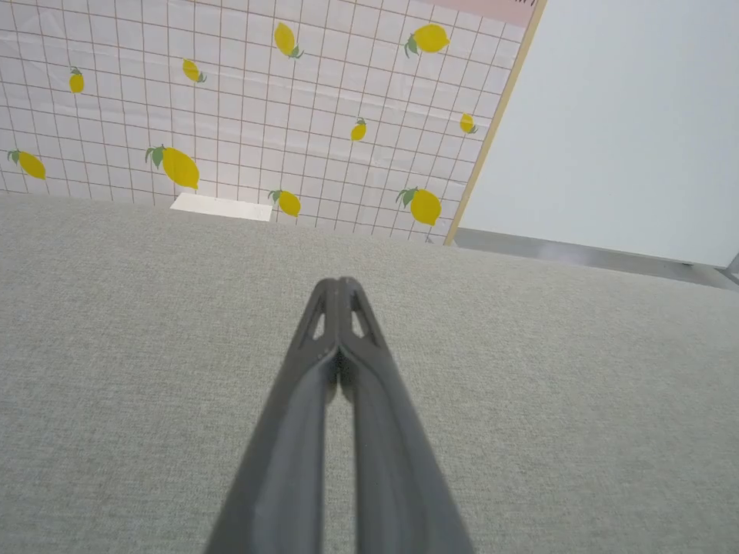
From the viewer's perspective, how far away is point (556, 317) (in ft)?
1.187

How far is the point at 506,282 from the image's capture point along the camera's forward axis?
0.401 meters

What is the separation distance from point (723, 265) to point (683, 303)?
54.33 inches

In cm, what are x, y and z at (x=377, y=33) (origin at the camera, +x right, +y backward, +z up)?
(1.6, -72.7, 48.2)

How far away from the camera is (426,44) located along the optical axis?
754 mm

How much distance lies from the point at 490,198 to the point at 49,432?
118.5cm

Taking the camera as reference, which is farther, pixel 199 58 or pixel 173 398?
pixel 199 58

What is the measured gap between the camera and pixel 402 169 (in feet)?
2.952

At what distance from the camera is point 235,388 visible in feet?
0.705

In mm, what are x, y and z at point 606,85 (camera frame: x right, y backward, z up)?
(623, -1031, 507)

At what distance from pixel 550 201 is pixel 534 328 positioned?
39.95 inches

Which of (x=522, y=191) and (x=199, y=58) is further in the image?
(x=522, y=191)

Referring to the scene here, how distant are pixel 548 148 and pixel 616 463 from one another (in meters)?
1.055

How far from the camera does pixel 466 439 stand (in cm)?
22.8

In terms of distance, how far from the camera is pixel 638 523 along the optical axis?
0.699 ft

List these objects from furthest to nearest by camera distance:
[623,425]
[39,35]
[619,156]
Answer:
[619,156] → [39,35] → [623,425]

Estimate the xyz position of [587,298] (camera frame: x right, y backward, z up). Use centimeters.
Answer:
(22.3, -41.3, -2.1)

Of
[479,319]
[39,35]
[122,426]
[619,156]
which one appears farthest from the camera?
[619,156]

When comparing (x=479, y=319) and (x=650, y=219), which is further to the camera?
(x=650, y=219)

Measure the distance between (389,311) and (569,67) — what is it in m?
1.009

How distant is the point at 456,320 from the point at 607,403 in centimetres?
11.6

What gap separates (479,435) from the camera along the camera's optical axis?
23.3 centimetres

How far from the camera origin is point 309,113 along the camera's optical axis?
2.602 ft
